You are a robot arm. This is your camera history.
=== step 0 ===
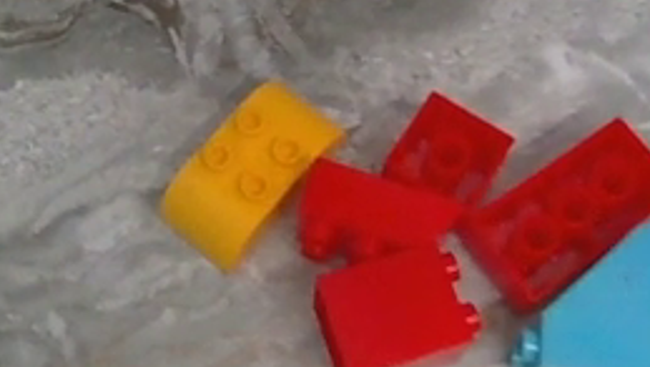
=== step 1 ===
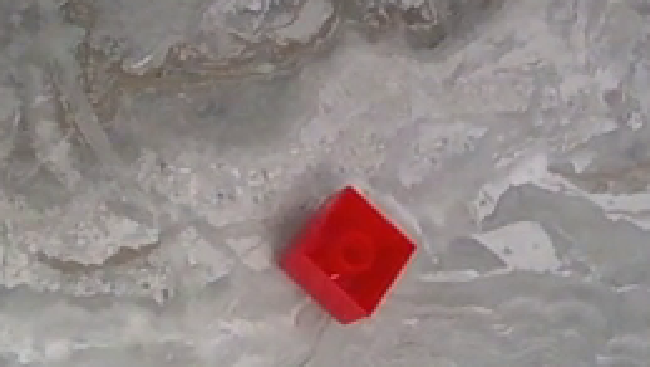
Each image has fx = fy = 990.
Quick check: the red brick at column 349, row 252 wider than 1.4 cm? Yes
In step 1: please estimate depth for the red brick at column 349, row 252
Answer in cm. 32.5
